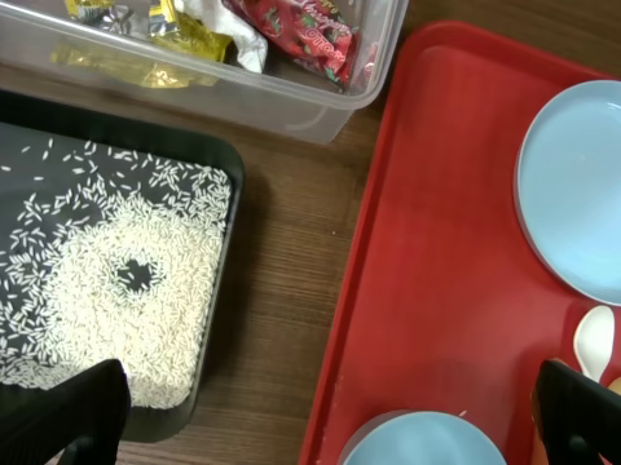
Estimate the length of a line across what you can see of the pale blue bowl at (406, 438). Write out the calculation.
Actual size ~ 8.6 cm
Opposite edges: (352, 438), (488, 438)
Apparent size = 488 - 352 = 136 px
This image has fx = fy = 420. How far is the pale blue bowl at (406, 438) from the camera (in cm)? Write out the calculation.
Depth = focal length * actual size / apparent size = 420 * 8.6 / 136 = 26.6 cm
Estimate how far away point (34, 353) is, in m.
0.264
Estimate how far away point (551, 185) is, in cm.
34.2
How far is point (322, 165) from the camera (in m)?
0.318
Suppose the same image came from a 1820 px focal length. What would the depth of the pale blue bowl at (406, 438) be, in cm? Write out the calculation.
Depth = focal length * actual size / apparent size = 1820 * 8.6 / 136 = 115.1 cm
